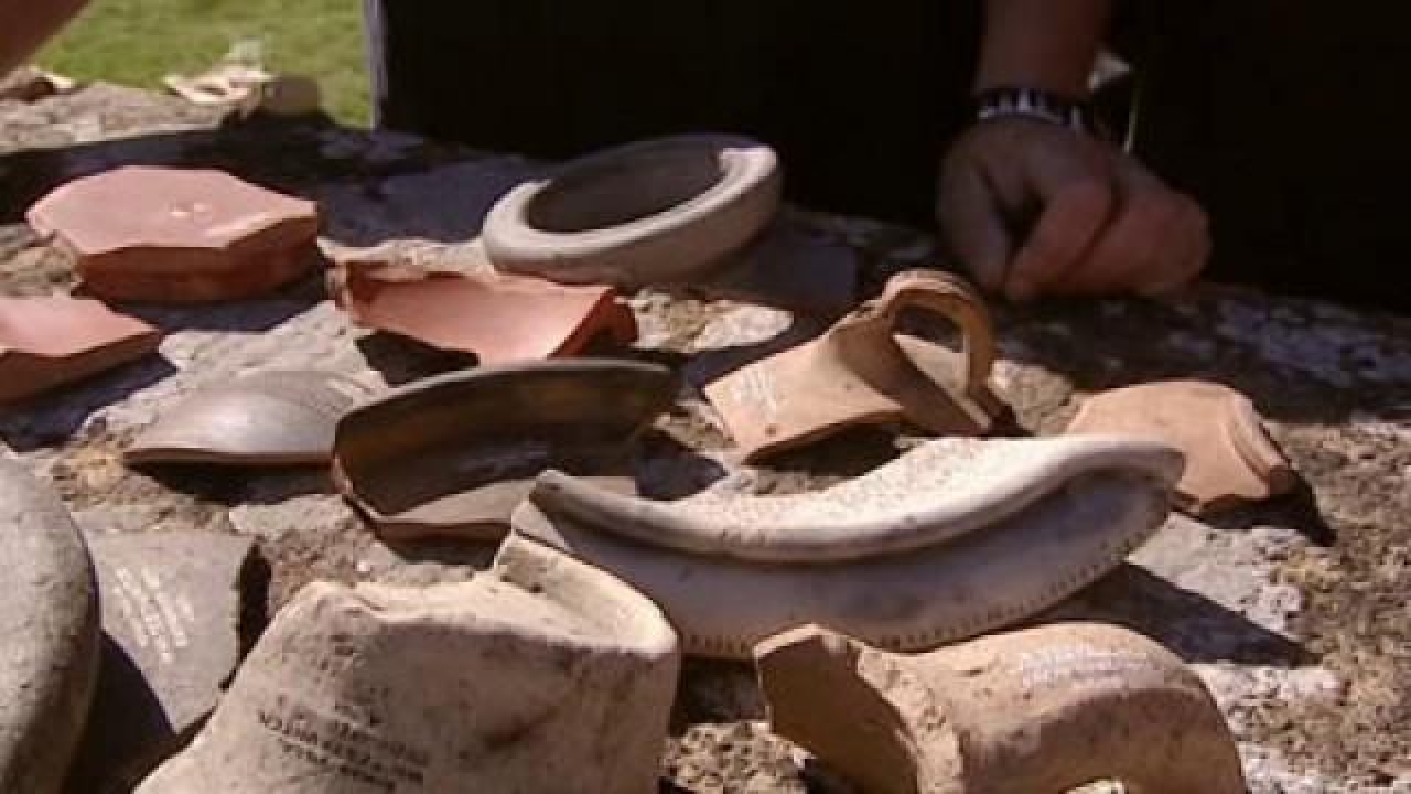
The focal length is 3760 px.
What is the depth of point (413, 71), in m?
1.599
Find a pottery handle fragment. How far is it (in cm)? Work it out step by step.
Pixel: (951, 309)
Opposite edges: (900, 274), (993, 362)
Apparent size = √((993 - 900)² + (362 - 274)²) = 128 px
Actual size ≈ 4.1 cm
Depth = focal length × actual size / apparent size = 3760 × 4.1 / 128 = 120.4 cm
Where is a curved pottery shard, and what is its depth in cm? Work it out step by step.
Pixel: (876, 539)
Opposite edges: (512, 539), (1167, 512)
Apparent size = √((1167 - 512)² + (539 - 512)²) = 656 px
Actual size ≈ 19.3 cm
Depth = focal length × actual size / apparent size = 3760 × 19.3 / 656 = 110.6 cm
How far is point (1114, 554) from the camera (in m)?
1.137
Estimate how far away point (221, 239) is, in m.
1.328
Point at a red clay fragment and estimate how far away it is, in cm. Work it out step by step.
Pixel: (483, 312)
Opposite edges: (334, 294), (636, 329)
Apparent size = √((636 - 334)² + (329 - 294)²) = 304 px
Actual size ≈ 10.3 cm
Depth = focal length × actual size / apparent size = 3760 × 10.3 / 304 = 127.4 cm
